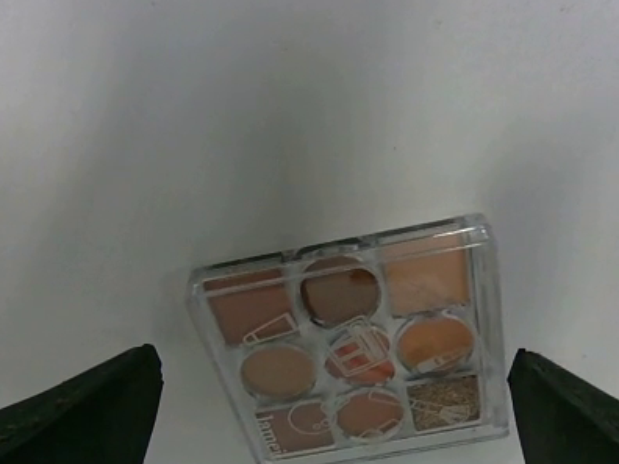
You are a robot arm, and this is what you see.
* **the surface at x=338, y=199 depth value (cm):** 13.7
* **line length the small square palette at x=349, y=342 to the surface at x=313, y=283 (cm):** 2.0
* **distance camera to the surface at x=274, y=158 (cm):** 13.2
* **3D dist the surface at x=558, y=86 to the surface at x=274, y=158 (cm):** 6.0
